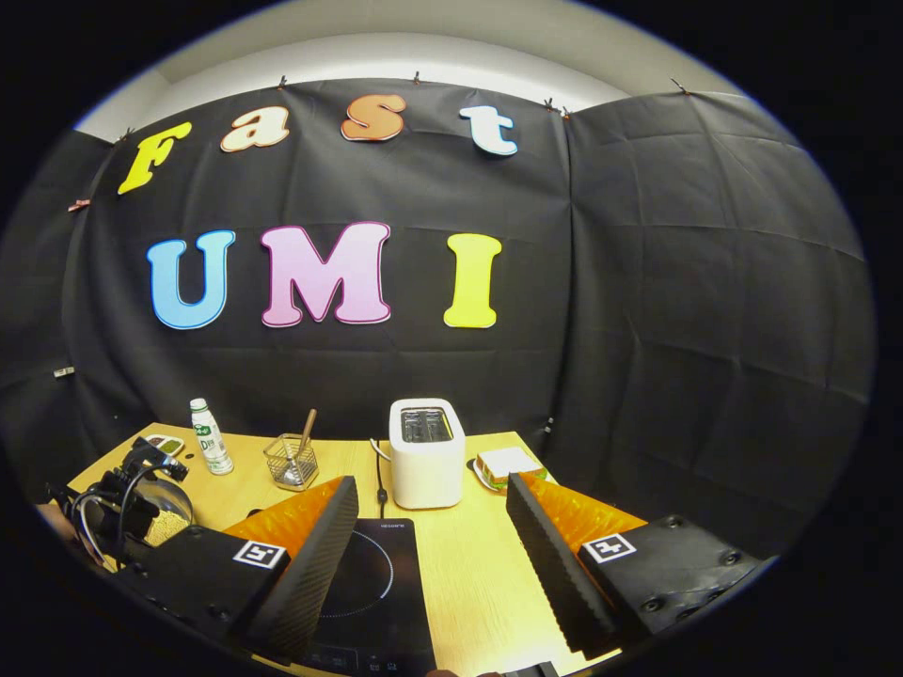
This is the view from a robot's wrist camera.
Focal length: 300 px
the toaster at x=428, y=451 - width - 12.3 cm
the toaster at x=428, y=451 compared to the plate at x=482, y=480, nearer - the toaster
